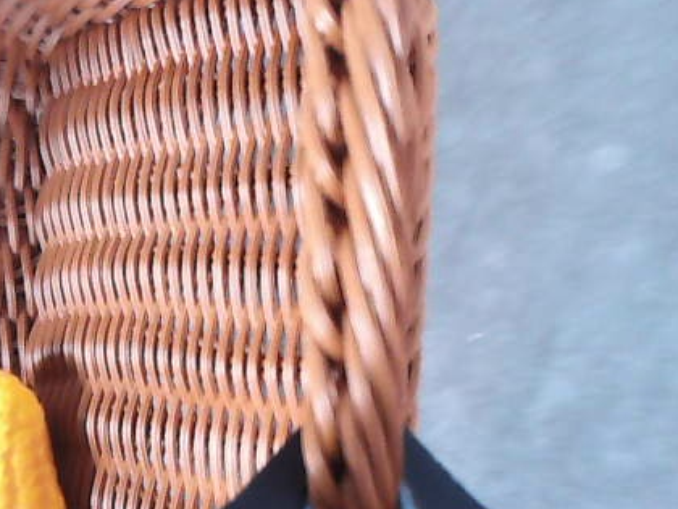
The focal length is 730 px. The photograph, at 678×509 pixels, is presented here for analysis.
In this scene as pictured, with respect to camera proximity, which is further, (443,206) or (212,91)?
(443,206)

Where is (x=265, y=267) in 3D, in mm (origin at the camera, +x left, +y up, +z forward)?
(18, -3, 183)

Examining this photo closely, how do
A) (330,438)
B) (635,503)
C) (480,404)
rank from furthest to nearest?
(480,404) → (635,503) → (330,438)

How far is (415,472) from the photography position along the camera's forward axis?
0.337 ft

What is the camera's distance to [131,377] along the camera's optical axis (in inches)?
8.17

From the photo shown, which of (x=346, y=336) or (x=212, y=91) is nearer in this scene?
(x=346, y=336)

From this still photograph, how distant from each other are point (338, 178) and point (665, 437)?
19.3 cm

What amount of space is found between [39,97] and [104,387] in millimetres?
103

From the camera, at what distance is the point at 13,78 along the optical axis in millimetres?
247

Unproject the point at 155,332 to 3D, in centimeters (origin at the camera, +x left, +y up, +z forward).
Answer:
(5.1, -2.2, 20.4)

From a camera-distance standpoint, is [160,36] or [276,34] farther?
[160,36]

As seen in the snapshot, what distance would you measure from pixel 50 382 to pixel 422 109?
16.9 cm

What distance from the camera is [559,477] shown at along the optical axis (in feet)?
0.827

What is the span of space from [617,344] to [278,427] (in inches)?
5.38

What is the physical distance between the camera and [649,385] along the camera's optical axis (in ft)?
0.806

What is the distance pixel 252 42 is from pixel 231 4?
0.014 m

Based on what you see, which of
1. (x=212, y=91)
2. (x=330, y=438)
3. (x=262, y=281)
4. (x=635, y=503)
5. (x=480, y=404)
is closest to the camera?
(x=330, y=438)

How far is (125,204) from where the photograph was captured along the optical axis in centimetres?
21.7

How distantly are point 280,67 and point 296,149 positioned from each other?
0.074ft

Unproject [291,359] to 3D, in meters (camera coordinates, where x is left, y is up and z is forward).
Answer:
(0.011, -0.025, 0.174)

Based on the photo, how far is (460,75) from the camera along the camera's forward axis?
291mm

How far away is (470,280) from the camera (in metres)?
0.276

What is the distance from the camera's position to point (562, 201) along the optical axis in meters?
0.267
